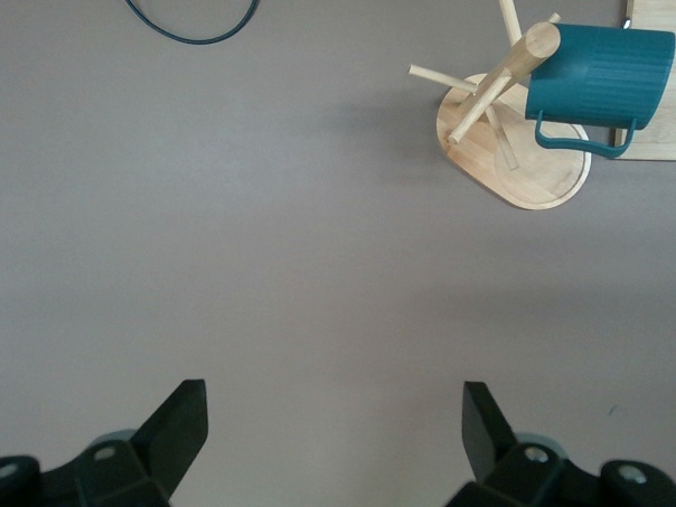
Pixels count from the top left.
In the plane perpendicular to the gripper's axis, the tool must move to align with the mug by 20 cm to the right and 17 cm up.
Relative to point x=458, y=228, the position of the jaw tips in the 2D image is lower.
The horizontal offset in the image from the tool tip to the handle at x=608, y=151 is 23 cm to the right.
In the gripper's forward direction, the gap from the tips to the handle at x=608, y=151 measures 23 cm.
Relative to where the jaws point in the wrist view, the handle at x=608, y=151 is 12 cm up.
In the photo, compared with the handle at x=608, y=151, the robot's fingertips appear lower.
